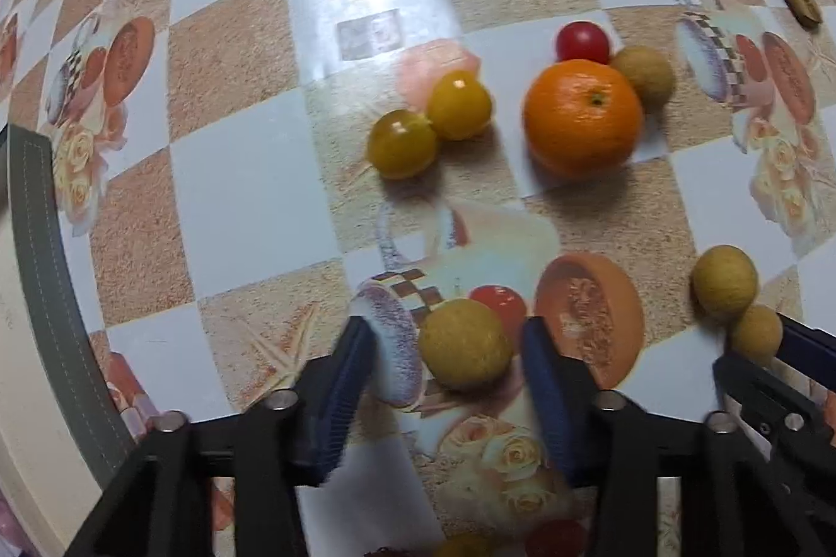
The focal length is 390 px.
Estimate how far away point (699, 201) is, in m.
0.13
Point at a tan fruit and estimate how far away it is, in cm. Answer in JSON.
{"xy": [724, 277], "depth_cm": 10.8}
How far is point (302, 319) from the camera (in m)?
0.13
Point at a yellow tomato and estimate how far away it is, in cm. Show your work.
Location: (461, 103)
Edges: (432, 127), (484, 87)
Size in pixels = √((484 − 432)² + (127 − 87)²) = 66 px
Real size ≈ 2.1 cm
Depth = focal length × real size / size in pixels = 390 × 2.1 / 66 = 12.4 cm
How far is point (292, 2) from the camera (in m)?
0.14
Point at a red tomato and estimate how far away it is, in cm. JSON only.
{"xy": [580, 41], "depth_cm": 11.8}
